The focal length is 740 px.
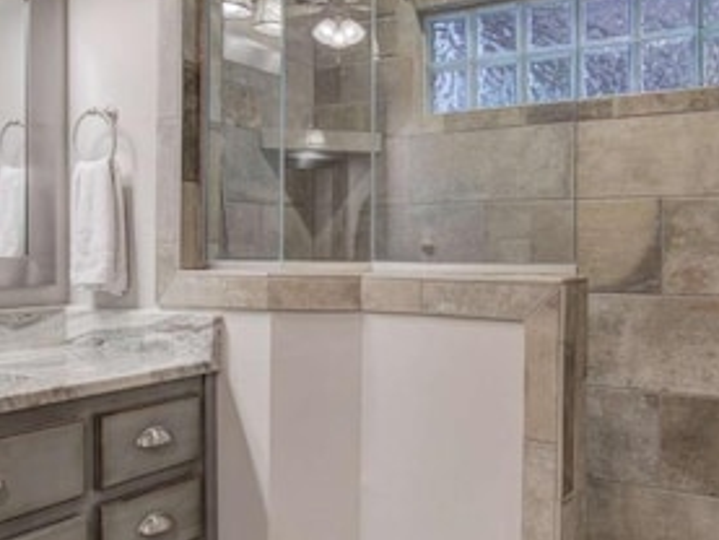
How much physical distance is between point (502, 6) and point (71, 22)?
1394 mm

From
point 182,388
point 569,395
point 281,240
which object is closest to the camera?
point 569,395

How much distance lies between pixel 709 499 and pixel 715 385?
388mm

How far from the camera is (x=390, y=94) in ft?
8.48

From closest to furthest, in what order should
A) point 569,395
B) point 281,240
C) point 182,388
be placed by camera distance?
point 569,395 < point 182,388 < point 281,240

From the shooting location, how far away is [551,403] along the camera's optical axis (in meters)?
1.53

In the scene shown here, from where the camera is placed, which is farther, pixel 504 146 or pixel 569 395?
pixel 504 146

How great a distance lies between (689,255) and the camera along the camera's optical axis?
2441 millimetres

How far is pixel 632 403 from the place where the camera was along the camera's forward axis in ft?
8.42

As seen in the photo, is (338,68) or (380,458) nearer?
(380,458)

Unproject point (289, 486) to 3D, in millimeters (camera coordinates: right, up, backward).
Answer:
(-166, -532, -1836)

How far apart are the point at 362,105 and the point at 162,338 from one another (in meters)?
1.05

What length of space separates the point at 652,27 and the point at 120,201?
1.88 metres

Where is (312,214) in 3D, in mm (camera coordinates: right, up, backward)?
(-138, 175, -2316)

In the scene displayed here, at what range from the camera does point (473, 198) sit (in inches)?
93.9

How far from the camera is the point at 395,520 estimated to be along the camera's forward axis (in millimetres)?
1773

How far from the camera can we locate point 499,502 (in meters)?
1.62

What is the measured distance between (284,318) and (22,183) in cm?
99

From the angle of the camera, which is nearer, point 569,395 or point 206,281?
point 569,395

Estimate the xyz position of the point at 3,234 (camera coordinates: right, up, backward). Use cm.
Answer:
(-103, 10, -223)

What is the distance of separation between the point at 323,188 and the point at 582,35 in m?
1.09

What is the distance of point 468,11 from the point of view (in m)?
2.56

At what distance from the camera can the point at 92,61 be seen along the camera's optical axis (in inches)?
91.0
